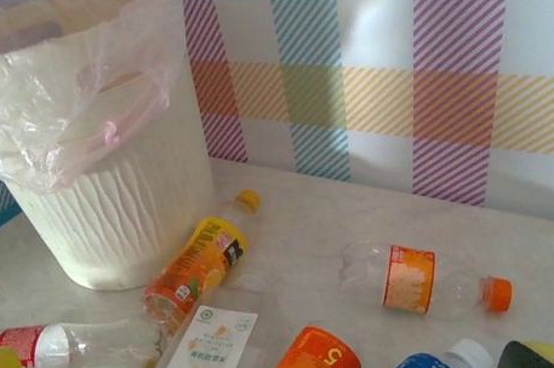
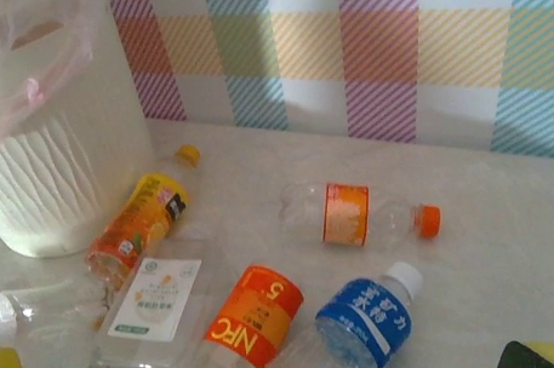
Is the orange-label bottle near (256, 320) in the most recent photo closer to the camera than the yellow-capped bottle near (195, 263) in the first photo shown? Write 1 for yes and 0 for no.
1

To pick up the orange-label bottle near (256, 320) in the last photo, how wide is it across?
5.5 cm

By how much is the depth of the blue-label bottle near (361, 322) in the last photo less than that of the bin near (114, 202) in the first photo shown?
14.1 cm

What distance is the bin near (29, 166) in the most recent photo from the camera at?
46.8 cm

